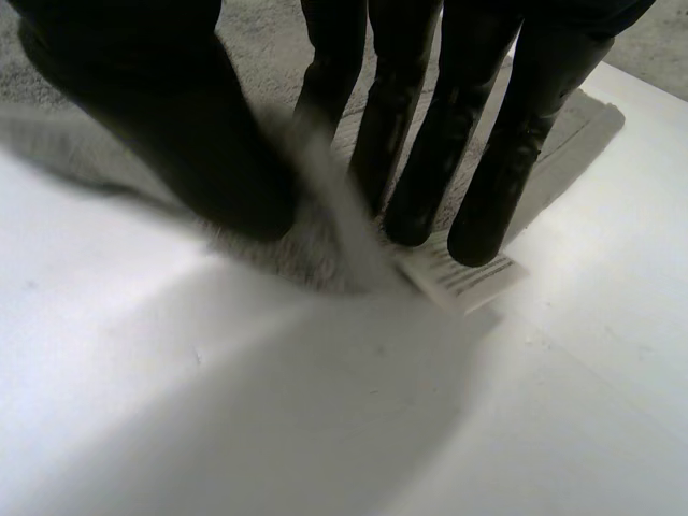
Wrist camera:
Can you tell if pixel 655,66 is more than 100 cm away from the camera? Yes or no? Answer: no
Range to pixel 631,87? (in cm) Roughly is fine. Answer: 50
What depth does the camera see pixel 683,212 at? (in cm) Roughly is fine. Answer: 37
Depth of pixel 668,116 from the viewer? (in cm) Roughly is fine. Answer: 47
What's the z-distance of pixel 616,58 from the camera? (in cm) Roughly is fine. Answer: 54
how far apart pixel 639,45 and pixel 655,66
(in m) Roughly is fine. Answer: 0.03
